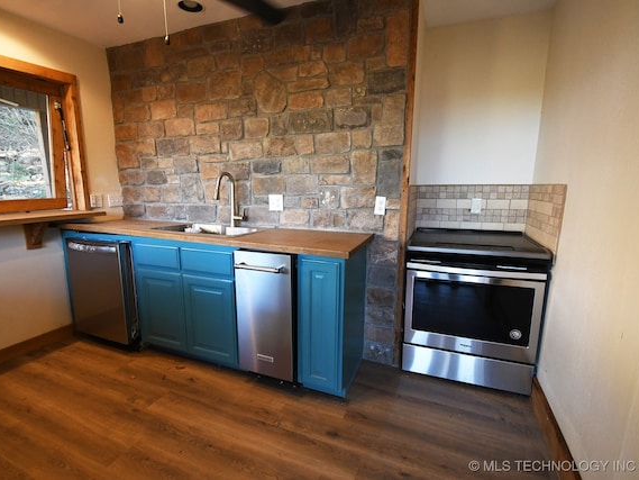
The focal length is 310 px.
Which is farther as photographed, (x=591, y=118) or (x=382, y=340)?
(x=382, y=340)

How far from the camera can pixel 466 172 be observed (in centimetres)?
252

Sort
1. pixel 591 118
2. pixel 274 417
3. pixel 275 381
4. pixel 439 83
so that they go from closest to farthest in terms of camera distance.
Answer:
pixel 591 118 < pixel 274 417 < pixel 275 381 < pixel 439 83

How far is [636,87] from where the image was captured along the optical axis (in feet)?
3.81

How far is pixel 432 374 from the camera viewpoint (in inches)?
85.0

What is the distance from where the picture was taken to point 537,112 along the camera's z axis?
2317 millimetres

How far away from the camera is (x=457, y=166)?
2.53m

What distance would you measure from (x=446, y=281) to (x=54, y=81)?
3.42m

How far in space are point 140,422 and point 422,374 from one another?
1.79 m

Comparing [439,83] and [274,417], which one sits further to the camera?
[439,83]

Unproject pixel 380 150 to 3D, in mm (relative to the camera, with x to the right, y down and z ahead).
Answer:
(409, -610, 2112)

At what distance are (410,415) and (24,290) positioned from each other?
9.76ft

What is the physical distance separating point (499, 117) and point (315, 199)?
1536 mm

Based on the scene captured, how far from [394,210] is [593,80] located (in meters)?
1.15

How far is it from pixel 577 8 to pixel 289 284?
2.22m

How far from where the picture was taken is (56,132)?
102 inches

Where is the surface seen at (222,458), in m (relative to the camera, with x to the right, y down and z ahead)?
(-0.47, 1.07, 1.51)

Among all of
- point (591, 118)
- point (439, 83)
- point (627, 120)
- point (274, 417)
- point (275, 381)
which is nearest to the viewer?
point (627, 120)

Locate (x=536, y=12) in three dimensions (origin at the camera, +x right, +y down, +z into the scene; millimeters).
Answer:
(1530, -1604, 2226)

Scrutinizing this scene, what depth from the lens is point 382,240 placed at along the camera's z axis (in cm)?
219

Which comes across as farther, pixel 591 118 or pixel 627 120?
pixel 591 118

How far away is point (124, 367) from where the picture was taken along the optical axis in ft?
7.36

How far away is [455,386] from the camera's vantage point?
208cm
